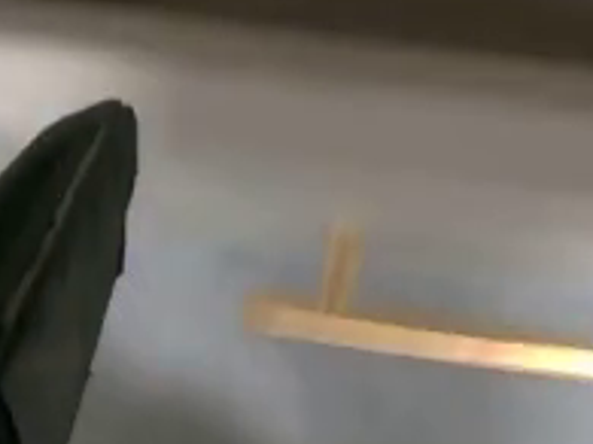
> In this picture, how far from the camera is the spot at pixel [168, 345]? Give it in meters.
0.715 m
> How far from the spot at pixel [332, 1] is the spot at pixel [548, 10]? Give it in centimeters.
8.8 cm
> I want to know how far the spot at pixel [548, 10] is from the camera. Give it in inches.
15.1 in
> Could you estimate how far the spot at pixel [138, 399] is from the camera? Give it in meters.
0.717 m
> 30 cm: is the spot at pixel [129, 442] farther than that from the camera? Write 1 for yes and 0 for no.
1
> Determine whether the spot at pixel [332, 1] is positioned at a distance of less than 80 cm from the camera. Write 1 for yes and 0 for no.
1
